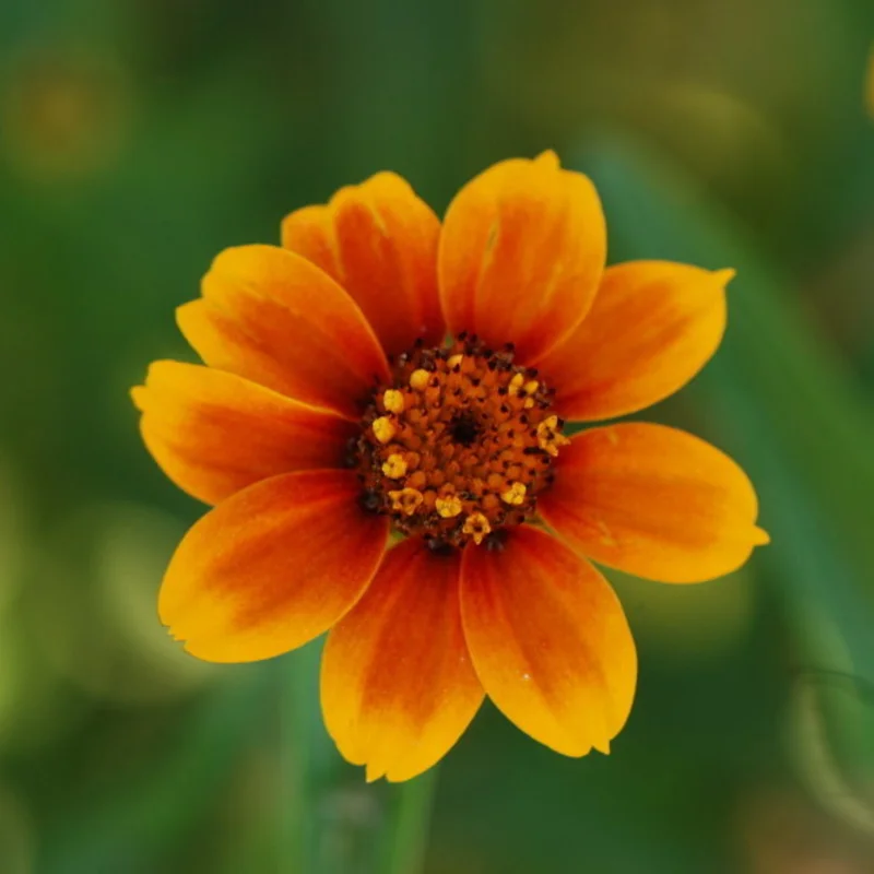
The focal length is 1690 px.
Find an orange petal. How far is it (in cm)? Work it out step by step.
Location: (400, 668)
Opposite edges: (385, 775), (420, 541)
Span in pixels = sqrt((420 - 385)^2 + (775 - 541)^2) = 237 px
True span: about 1.5 cm
Depth = focal length * true span / span in pixels = 1690 * 1.5 / 237 = 10.7 cm
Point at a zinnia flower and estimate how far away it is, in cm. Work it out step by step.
Location: (444, 458)
Opposite edges: (330, 733), (570, 174)
Span in pixels = sqrt((570 - 330)^2 + (733 - 174)^2) = 608 px
True span: about 3.9 cm
Depth = focal length * true span / span in pixels = 1690 * 3.9 / 608 = 10.8 cm
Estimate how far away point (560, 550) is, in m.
0.108
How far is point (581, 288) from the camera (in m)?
0.108
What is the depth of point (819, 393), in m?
0.140
